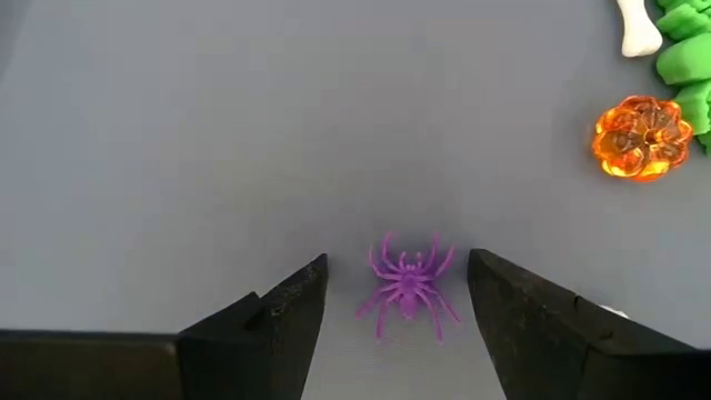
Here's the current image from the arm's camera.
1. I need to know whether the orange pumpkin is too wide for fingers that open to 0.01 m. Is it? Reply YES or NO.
YES
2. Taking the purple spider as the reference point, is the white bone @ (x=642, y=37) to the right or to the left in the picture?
right
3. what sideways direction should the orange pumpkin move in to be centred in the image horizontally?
left
